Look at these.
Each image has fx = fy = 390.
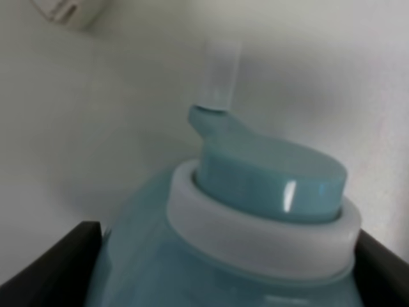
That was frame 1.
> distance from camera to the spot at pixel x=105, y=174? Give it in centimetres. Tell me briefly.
Looks like 15.5 cm.
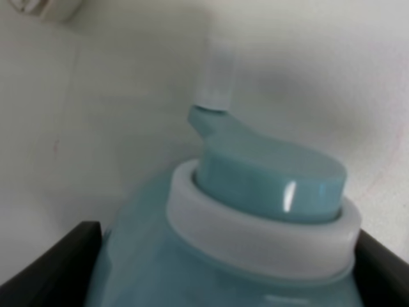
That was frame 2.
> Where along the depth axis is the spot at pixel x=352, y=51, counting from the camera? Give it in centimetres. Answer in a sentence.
I'd estimate 12.4 cm.
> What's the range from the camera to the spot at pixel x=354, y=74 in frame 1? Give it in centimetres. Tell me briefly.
Depth: 14.1 cm.
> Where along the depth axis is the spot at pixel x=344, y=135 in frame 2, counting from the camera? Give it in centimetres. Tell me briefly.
About 13.0 cm.
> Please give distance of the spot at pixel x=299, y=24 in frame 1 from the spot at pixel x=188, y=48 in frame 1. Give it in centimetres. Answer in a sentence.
They're about 4.0 cm apart.
